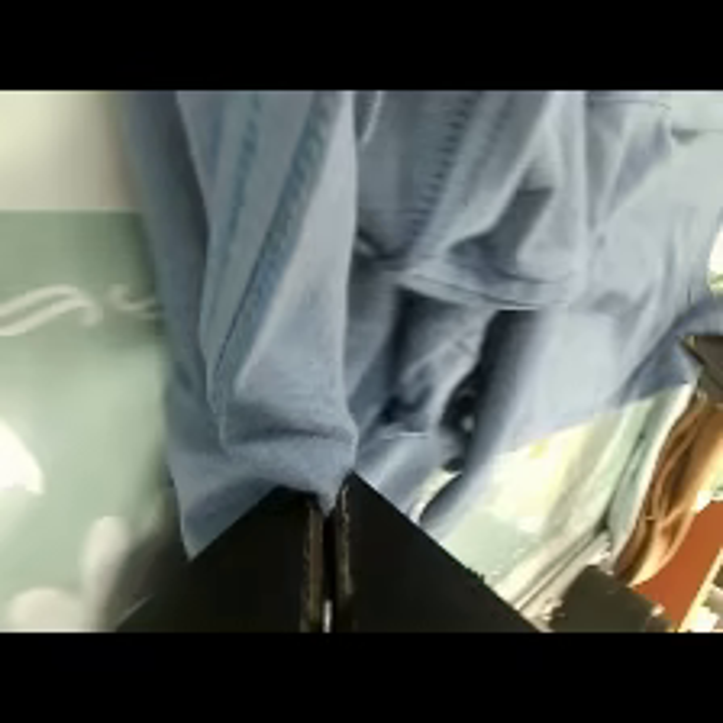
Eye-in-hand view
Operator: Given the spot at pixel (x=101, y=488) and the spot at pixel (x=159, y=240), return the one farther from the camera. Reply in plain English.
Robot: My answer is the spot at pixel (x=101, y=488).
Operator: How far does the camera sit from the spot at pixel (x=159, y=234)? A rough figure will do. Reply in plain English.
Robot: Roughly 6in.
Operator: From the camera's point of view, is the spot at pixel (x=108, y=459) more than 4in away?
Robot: Yes
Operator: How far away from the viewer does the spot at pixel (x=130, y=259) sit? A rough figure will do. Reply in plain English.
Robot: Roughly 7in from the viewpoint.
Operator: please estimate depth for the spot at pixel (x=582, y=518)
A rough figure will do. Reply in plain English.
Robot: Depth: 28in.
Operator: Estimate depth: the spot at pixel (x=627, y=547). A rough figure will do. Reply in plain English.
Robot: The camera is 32in from the spot at pixel (x=627, y=547).
